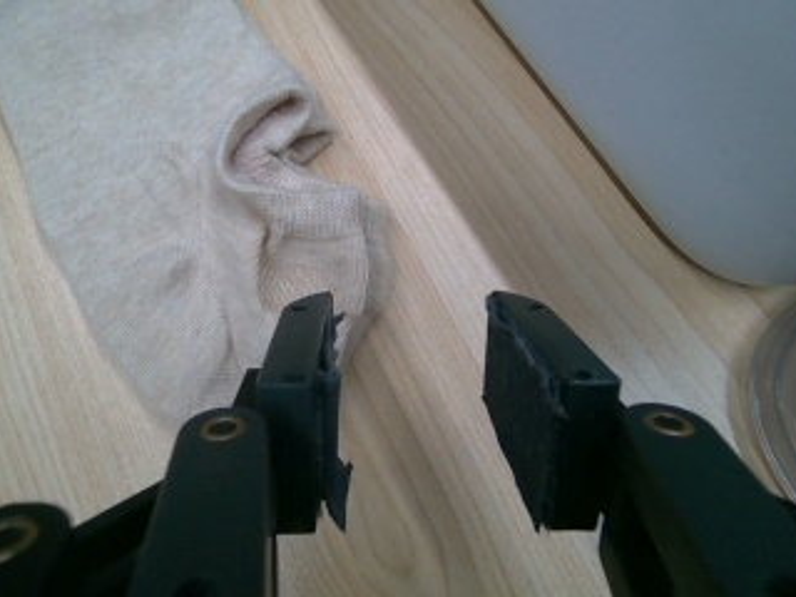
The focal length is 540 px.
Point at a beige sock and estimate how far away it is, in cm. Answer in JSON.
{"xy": [165, 118], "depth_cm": 16.8}
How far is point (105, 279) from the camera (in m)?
0.152
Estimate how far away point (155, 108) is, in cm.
16.9
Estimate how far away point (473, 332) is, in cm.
14.7
